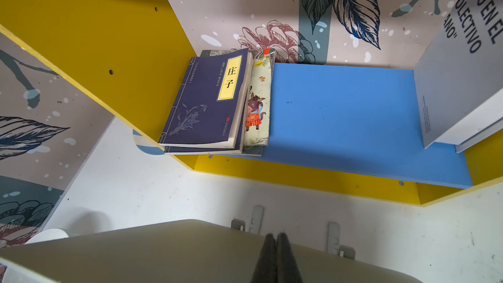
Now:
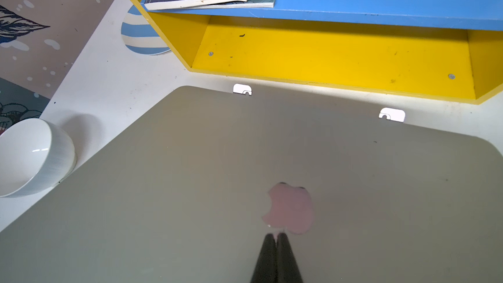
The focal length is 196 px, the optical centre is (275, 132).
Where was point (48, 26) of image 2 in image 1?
[68, 127]
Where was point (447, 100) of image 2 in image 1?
[400, 203]
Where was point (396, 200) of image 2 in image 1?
out of view
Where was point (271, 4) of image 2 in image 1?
[259, 155]
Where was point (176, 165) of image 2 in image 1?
out of view
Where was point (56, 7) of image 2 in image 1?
[78, 111]
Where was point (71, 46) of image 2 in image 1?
[86, 140]
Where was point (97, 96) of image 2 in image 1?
[108, 193]
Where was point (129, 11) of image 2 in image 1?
hidden
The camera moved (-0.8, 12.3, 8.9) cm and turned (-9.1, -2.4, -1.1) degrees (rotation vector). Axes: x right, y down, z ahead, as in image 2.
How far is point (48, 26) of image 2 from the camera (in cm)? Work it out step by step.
Same point in image 1: (68, 127)
Lens distortion: small, but non-square pixels can throw off triangulation
Depth by eye ≈ 45.6 cm
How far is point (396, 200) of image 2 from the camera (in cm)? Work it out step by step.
Same point in image 1: out of view, so can't triangulate
Depth by eye ≈ 12.8 cm
